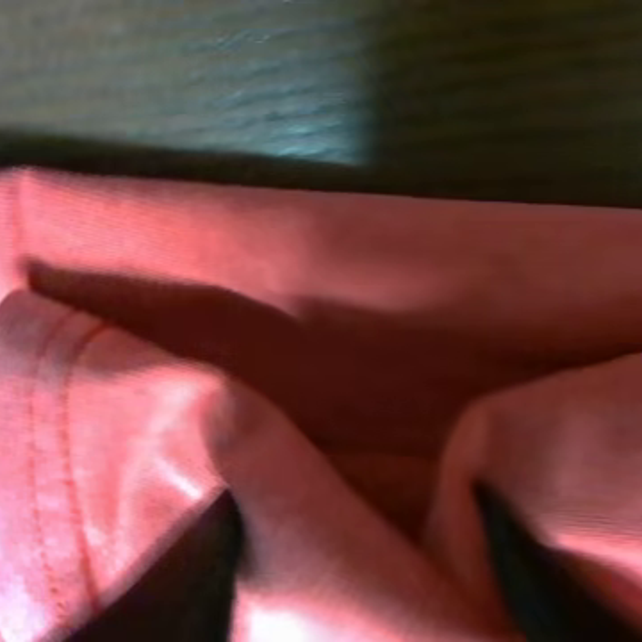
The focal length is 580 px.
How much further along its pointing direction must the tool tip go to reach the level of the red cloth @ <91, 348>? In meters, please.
0.020
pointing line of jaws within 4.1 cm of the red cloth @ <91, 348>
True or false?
false
